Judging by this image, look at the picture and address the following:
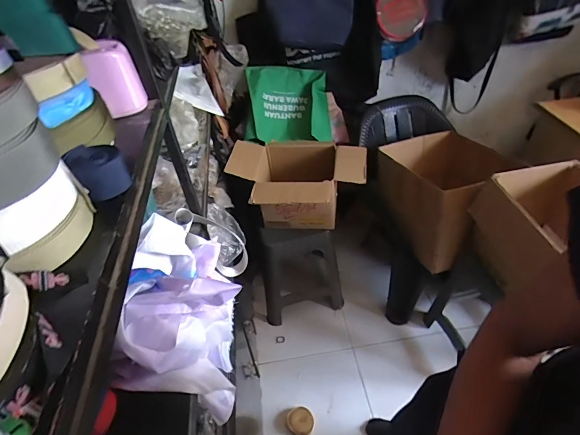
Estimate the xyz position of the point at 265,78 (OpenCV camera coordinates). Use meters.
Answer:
(-0.103, -0.575, 1.491)

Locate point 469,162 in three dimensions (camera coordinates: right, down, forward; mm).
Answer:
(683, -208, 1366)

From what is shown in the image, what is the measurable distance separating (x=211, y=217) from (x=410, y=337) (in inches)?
39.21

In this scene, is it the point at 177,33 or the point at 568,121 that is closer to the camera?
the point at 177,33

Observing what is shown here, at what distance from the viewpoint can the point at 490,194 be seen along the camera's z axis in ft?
3.532

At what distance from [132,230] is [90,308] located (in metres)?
0.114

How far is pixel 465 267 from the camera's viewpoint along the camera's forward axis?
1.361 metres

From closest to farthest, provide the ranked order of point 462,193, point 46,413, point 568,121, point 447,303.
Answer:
point 46,413
point 462,193
point 568,121
point 447,303

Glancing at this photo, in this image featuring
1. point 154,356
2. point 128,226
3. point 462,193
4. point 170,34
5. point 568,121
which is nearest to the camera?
point 128,226

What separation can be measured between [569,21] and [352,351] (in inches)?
70.50

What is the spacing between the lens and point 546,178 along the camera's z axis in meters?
1.034

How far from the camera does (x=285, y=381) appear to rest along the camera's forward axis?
1.379 m

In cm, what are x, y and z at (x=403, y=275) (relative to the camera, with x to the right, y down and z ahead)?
(47.5, 24.2, 150.7)

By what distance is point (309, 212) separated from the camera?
1.261 meters

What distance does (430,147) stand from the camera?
1.432 metres

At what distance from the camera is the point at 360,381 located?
4.495 feet

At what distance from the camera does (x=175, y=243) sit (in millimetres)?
579

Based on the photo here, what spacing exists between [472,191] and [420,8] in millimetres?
713

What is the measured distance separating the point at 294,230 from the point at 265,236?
11.2cm

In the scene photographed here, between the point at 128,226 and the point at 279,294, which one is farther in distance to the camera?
the point at 279,294

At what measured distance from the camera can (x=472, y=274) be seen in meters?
1.375

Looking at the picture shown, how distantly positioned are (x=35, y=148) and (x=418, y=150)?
136.6 cm

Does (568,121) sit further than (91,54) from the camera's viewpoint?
Yes
